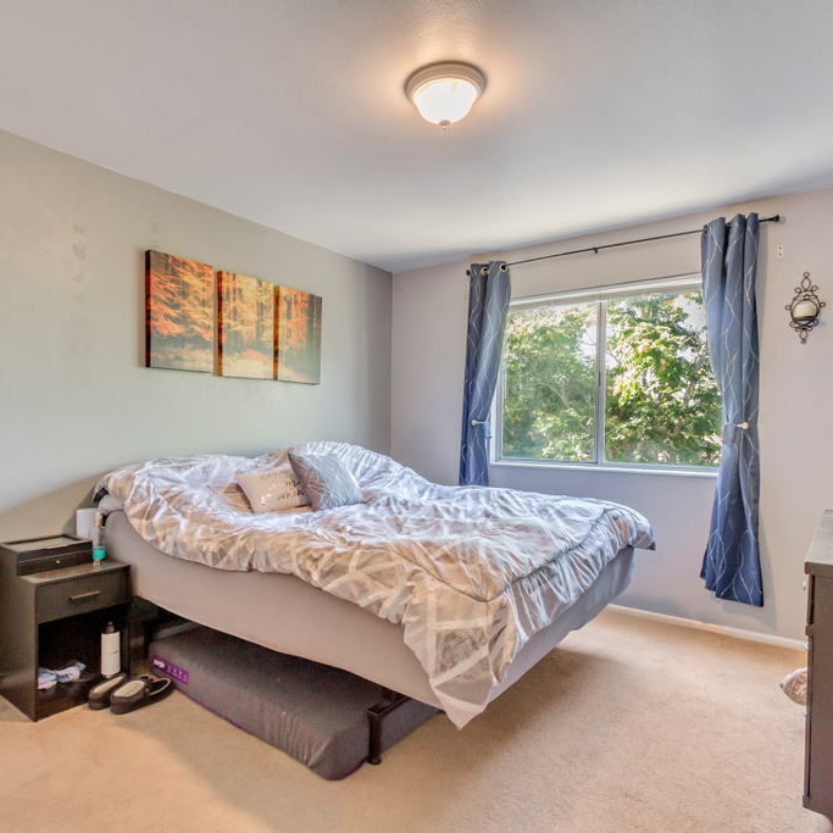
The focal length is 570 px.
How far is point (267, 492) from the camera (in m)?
3.000
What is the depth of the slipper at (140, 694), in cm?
238.7
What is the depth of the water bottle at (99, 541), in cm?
269.9
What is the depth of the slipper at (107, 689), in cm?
237.3
